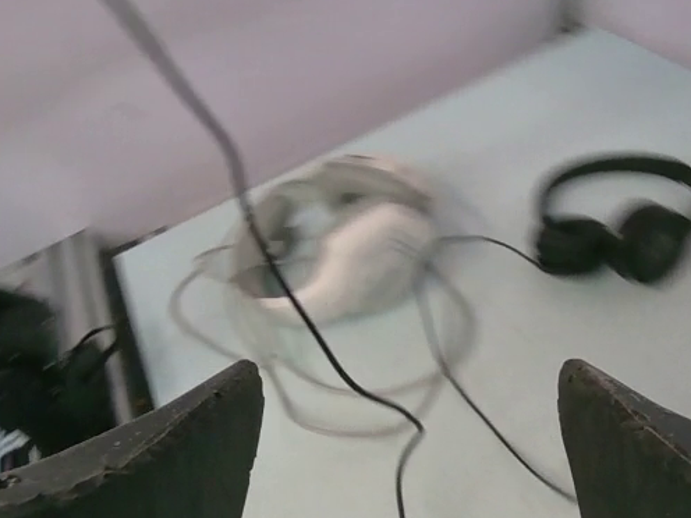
In the camera image, which side of the small black headphones at [580, 247] is the gripper on: left or right?
left
Is the small black headphones at [580, 247] sitting left or right of the white headphones at [374, 194] in the photo?
right
